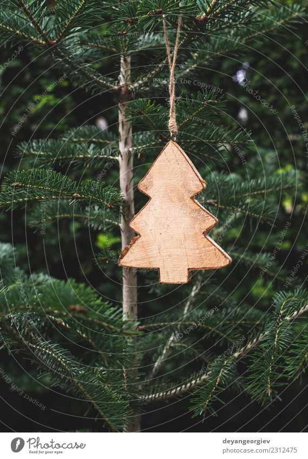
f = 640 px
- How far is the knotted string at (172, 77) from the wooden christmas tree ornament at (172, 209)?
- 117mm.
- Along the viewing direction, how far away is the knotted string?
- 564mm.
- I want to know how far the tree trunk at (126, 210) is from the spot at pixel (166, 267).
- 108mm.
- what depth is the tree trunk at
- 658mm.
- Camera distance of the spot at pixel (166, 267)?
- 572mm.
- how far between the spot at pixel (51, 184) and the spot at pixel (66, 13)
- 154mm.
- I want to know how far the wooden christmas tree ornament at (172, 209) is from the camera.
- 573mm.
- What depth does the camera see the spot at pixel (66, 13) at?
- 574mm.
